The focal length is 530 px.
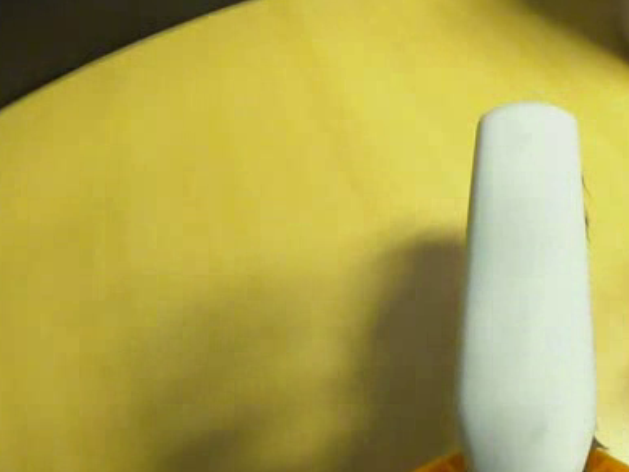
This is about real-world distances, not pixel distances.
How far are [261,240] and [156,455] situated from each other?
145 millimetres

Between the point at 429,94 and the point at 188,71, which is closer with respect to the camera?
the point at 429,94

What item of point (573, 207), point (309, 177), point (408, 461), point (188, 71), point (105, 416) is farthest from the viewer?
point (188, 71)

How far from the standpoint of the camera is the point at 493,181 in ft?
0.457

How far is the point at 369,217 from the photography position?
0.935 feet

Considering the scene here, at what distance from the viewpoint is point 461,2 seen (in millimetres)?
390

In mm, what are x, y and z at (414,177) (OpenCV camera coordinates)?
(57, -39, 294)

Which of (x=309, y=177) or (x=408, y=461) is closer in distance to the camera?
(x=408, y=461)

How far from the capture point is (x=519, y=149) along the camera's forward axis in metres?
0.141

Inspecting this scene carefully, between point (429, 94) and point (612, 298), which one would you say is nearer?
point (612, 298)

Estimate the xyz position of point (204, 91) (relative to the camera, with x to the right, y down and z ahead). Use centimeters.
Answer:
(-9.2, -12.1, 38.3)

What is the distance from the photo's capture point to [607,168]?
0.872 ft

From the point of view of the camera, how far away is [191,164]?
34.1 cm

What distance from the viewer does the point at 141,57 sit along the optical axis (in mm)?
435

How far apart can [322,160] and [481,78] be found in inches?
5.11

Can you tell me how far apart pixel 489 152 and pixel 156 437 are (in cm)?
22.3

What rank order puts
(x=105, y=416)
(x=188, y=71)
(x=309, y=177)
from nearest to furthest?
(x=105, y=416) → (x=309, y=177) → (x=188, y=71)

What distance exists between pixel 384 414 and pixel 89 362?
0.174 meters

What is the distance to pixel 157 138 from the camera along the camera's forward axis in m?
0.365

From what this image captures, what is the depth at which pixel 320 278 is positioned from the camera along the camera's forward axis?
27.1 centimetres

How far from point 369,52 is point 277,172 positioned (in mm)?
136

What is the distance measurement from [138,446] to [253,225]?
154 millimetres

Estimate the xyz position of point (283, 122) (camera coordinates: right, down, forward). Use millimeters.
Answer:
(-24, -85, 344)
